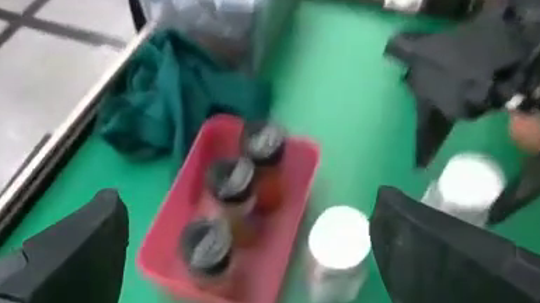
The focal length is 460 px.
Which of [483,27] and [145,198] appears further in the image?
[145,198]

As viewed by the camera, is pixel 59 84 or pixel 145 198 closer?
pixel 145 198

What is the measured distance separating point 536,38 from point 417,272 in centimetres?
23.7

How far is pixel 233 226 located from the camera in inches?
17.10

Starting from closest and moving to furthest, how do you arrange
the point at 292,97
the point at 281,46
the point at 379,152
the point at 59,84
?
the point at 379,152 → the point at 292,97 → the point at 281,46 → the point at 59,84

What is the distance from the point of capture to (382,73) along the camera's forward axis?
62.4 centimetres

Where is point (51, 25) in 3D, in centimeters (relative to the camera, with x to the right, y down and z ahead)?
(-105.5, -60.6, 204.4)

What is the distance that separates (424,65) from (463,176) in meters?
0.148

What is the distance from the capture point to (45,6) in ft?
7.019

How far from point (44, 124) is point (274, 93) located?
139.3cm

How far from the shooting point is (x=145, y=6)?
55.7 centimetres

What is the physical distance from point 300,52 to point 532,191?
39.3 cm

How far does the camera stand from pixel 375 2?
0.703m

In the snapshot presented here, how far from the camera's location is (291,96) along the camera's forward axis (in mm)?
600

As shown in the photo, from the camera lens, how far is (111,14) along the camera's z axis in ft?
6.843

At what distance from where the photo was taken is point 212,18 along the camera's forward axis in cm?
53.2

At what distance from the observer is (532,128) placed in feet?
1.745

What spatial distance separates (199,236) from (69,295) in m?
0.302

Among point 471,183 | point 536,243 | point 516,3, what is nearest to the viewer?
point 516,3

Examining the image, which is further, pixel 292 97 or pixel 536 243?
pixel 292 97

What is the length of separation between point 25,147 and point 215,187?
1.498m

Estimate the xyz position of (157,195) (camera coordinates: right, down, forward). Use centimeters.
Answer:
(-12.9, 5.0, 50.8)

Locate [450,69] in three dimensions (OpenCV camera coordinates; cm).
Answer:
(10.1, -4.7, 27.1)
